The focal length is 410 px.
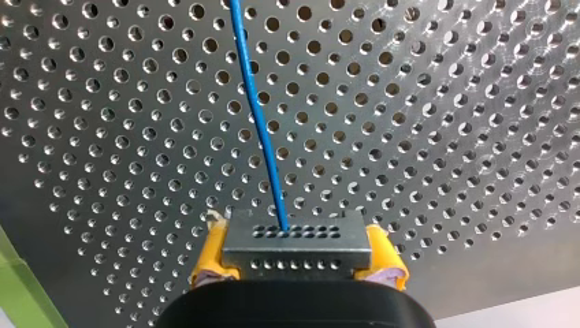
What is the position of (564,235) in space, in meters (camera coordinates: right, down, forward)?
(0.202, 0.045, 0.306)

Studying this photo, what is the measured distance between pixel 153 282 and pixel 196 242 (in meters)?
0.052

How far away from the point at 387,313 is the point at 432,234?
245 mm

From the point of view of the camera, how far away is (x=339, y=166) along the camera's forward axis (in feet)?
0.932

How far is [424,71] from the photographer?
0.258 metres

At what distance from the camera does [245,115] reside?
0.885 feet

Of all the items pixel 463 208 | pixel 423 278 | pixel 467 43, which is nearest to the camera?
pixel 467 43

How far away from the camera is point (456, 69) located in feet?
0.866

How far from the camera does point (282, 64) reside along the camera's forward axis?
25.7 cm

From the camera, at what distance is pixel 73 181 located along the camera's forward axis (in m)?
0.290

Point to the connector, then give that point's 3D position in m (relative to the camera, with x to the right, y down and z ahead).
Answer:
(294, 241), at (0.001, 0.018, 0.112)

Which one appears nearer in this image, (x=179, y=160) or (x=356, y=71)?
(x=356, y=71)

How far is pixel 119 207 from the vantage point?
29.8 cm

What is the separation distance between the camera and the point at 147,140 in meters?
0.277

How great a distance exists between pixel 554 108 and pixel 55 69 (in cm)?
31.9

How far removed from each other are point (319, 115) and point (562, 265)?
8.83 inches

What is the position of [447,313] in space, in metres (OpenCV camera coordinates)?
(0.127, 0.113, 0.337)

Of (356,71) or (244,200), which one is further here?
(244,200)
